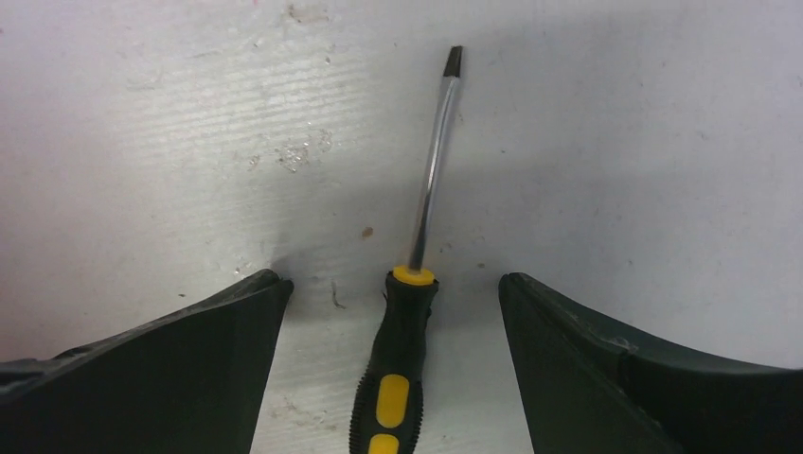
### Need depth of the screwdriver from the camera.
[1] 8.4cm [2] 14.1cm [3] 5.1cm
2

